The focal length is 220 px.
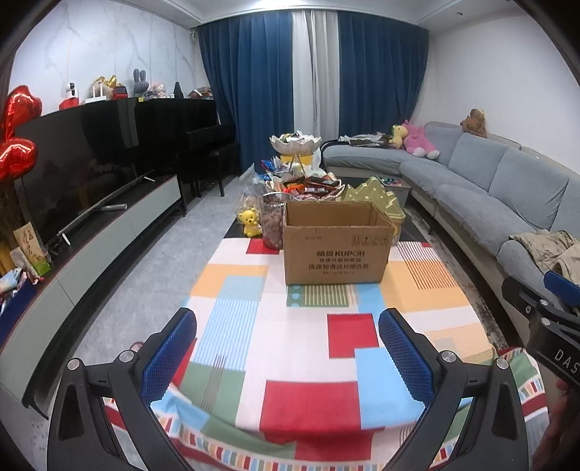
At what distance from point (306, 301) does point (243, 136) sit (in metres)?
2.646

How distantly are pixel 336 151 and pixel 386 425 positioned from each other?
217.4 cm

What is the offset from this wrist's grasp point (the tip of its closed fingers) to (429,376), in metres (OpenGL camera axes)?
(0.051, -0.012, 0.073)

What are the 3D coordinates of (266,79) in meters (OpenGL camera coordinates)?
(-0.256, 2.022, -2.148)

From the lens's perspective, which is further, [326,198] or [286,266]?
[326,198]

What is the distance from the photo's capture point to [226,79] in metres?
2.186

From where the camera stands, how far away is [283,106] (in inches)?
91.65

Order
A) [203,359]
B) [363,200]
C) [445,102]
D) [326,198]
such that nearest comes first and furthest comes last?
1. [203,359]
2. [363,200]
3. [326,198]
4. [445,102]

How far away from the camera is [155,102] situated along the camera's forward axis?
130.9 centimetres

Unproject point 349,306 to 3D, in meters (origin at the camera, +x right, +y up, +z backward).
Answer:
(0.132, -0.130, -0.455)

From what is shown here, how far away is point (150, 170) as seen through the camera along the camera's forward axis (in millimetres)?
1656

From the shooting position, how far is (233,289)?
51.0cm

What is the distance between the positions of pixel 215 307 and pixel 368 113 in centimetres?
287.5

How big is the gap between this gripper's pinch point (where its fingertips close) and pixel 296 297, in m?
0.364

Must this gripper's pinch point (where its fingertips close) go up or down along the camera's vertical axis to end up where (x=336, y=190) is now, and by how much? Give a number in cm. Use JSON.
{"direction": "up", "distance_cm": 22.8}

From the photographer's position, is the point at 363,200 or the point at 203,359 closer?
the point at 203,359

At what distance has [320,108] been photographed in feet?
7.821

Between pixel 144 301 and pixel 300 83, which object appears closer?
pixel 144 301

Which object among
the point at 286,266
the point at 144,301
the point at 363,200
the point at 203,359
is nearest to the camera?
the point at 203,359

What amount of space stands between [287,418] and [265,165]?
1.107 metres

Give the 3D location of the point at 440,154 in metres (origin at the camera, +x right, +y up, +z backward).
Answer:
(1.677, 1.010, -1.876)

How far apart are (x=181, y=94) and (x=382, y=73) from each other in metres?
2.409

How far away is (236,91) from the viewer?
2.268 m

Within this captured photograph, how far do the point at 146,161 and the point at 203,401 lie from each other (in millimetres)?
1980

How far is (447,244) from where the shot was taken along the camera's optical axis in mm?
1321

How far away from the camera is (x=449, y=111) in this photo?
1.832 m

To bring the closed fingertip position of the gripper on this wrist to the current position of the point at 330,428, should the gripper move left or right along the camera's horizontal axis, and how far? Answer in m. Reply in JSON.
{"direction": "right", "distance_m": 0.064}
